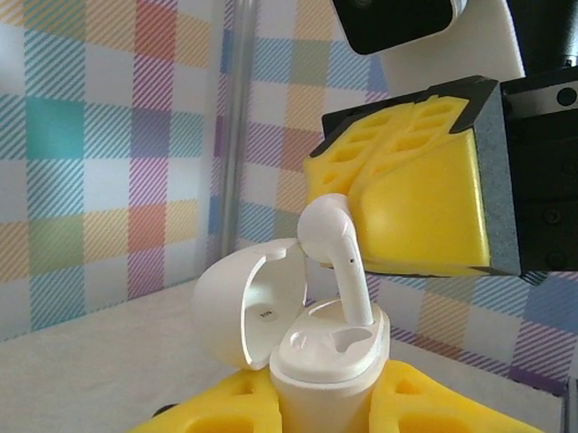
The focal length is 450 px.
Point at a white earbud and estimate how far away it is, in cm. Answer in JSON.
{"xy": [335, 250], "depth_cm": 9.5}
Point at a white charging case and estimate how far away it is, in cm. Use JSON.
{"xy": [320, 393], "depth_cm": 7.5}
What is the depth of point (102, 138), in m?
0.73
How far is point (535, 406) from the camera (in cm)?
64.8
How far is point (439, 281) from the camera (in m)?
0.83
